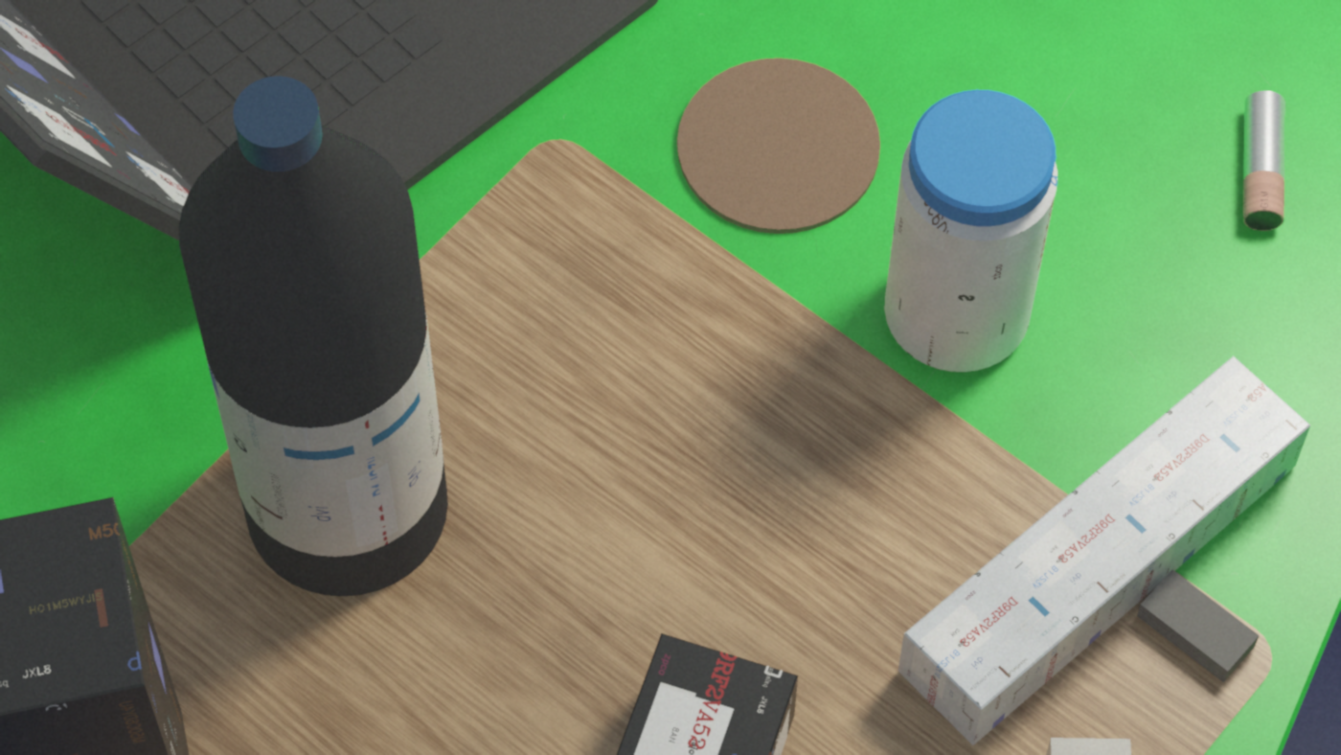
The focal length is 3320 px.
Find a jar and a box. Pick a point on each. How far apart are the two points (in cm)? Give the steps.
Jar: pixel (970, 230), depth ~ 137.1 cm
Box: pixel (1102, 550), depth ~ 139.1 cm
Difference across the image ~ 14.5 cm
Depth difference = 139.1 - 137.1 = 2.0 cm
Total distance = sqrt(difference across the image**2 + depth difference**2) = sqrt(14.5**2 + 2.0**2) = 14.6 cm
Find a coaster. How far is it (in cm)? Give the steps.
Pixel: (779, 146)
Edges: (677, 145), (879, 145)
Apparent span = 879 - 677 = 202 px
Real span ~ 9.3 cm
Depth = focal length * real span / apparent span = 3320 * 9.3 / 202 = 152.9 cm
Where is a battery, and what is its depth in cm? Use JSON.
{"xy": [1263, 161], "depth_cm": 151.0}
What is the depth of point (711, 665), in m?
1.36
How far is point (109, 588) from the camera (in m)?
1.20
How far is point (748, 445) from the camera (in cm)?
145.9
